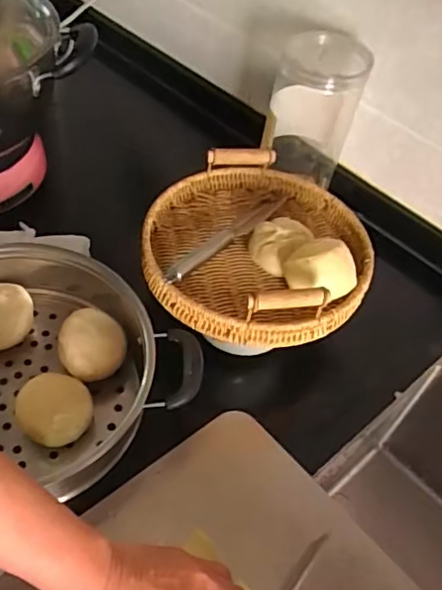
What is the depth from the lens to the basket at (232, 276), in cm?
58.6
